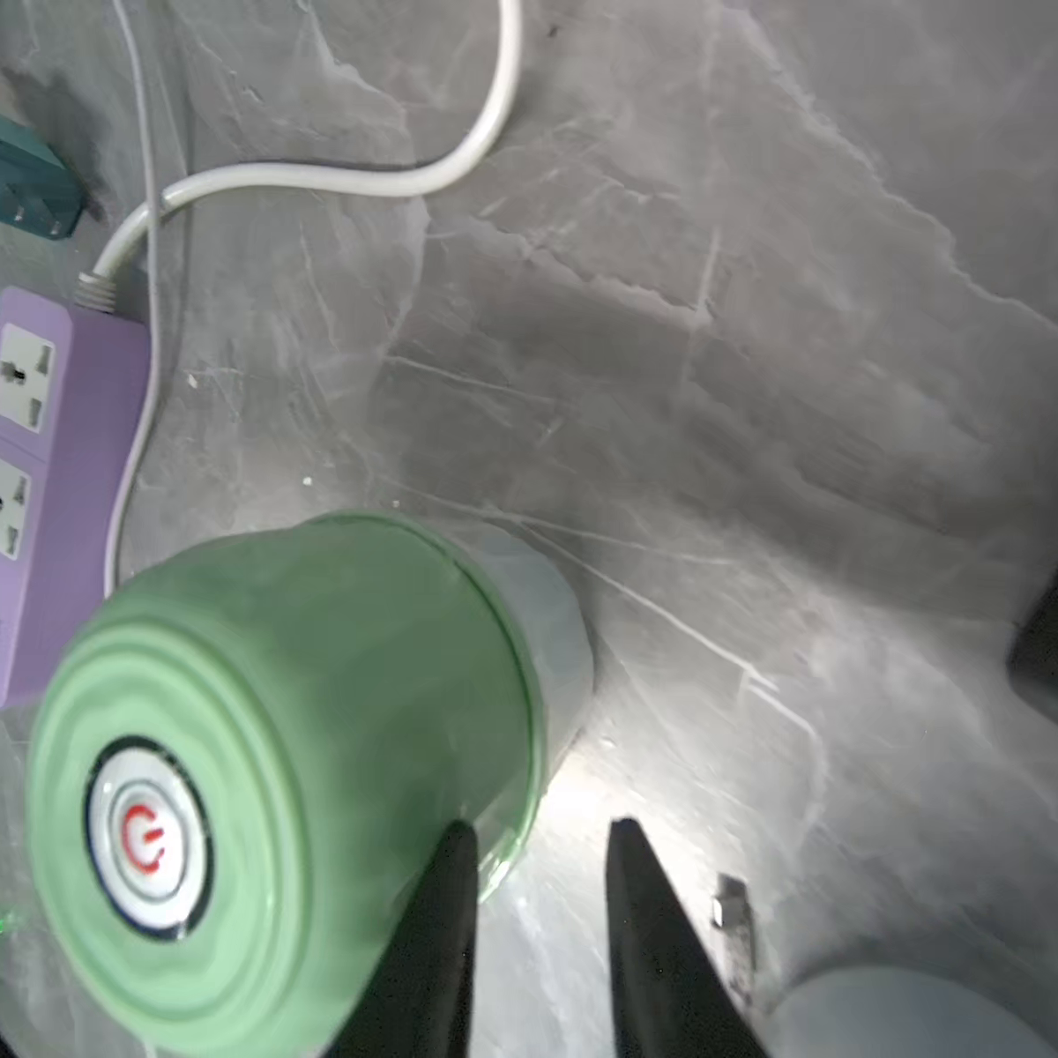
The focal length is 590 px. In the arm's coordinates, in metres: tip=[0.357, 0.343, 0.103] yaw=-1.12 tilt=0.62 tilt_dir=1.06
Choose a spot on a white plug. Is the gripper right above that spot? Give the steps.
White plug: at (6, 487)
Where the gripper would land: (638, 708)
Gap right in the picture ≈ -0.250 m
Gap up in the picture ≈ 0.065 m
Picture right, in the arm's axes = (cos(yaw), sin(yaw)) = (cos(-1.12), sin(-1.12)) = (0.436, -0.900)
Picture up, in the arm's axes = (-sin(yaw), cos(yaw)) = (0.900, 0.436)
Move = gap right · picture right + gap up · picture up = -0.250 · (0.436, -0.900) + 0.065 · (0.900, 0.436) = (-0.050, 0.253) m
Target = tip + move = (0.357, 0.343) + (-0.050, 0.253) = (0.307, 0.596) m
Distance to move = √((-0.050)² + 0.253²) = 0.258 m
Lined up (within 0.02 m)? 0.258 ≥ 0.02, so no
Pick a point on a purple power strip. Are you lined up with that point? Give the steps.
Purple power strip: at (70, 358)
Where the gripper would land: (638, 708)
Gap right in the picture ≈ -0.209 m
Gap up in the picture ≈ 0.110 m
Picture right, in the arm's axes = (cos(yaw), sin(yaw)) = (cos(-1.12), sin(-1.12)) = (0.436, -0.900)
Picture up, in the arm's axes = (-sin(yaw), cos(yaw)) = (0.900, 0.436)
Move = gap right · picture right + gap up · picture up = -0.209 · (0.436, -0.900) + 0.110 · (0.900, 0.436) = (0.008, 0.236) m
Target = tip + move = (0.357, 0.343) + (0.008, 0.236) = (0.365, 0.579) m
Distance to move = √(0.008² + 0.236²) = 0.236 m
Lined up (within 0.02 m)? 0.236 ≥ 0.02, so no
